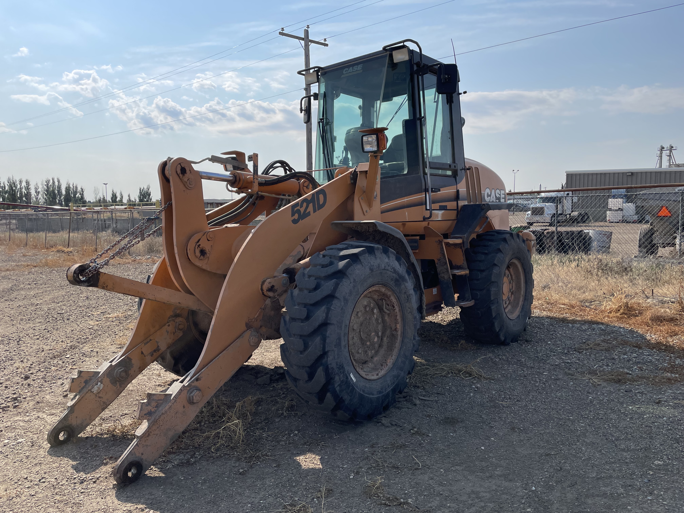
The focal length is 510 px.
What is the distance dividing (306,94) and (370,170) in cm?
212

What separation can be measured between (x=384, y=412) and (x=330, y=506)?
4.07 feet

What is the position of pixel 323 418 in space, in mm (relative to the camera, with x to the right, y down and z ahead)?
(-149, 1326, 4145)

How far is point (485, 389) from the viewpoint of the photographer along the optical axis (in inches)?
190

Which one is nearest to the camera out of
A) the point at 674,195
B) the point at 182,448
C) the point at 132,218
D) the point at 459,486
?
the point at 459,486

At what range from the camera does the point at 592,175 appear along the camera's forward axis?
1348 inches

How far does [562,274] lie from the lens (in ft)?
33.7

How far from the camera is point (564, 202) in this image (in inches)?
710

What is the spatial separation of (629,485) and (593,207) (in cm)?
2387

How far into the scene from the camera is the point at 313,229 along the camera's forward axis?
4.32m

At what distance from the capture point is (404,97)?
5340 mm

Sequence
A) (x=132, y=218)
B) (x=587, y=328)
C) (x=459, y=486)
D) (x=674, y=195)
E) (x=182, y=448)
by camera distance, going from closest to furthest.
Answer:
(x=459, y=486) → (x=182, y=448) → (x=587, y=328) → (x=674, y=195) → (x=132, y=218)

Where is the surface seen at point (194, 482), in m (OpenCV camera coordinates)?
(-0.95, 1.45, 3.25)

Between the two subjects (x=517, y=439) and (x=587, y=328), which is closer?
(x=517, y=439)

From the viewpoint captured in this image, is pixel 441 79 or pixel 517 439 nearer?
pixel 517 439

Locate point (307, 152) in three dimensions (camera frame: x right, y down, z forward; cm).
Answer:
(-109, -324, 1577)

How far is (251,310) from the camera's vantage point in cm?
388

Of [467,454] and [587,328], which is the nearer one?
[467,454]

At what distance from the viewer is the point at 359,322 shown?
4051mm

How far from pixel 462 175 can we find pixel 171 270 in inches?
146

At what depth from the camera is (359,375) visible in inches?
153

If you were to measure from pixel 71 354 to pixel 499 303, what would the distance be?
5246 mm

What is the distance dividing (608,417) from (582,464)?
3.21 ft
